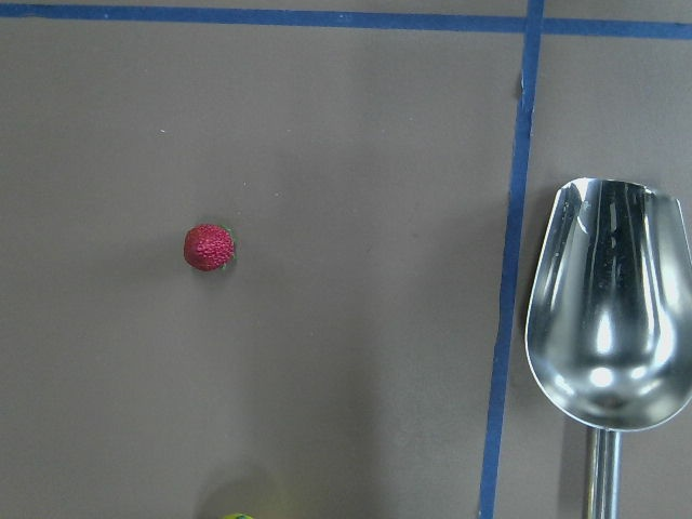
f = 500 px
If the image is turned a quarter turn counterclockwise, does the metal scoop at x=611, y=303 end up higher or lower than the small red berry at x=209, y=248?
higher
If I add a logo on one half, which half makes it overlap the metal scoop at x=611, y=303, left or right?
right
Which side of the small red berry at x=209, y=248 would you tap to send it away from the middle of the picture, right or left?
right
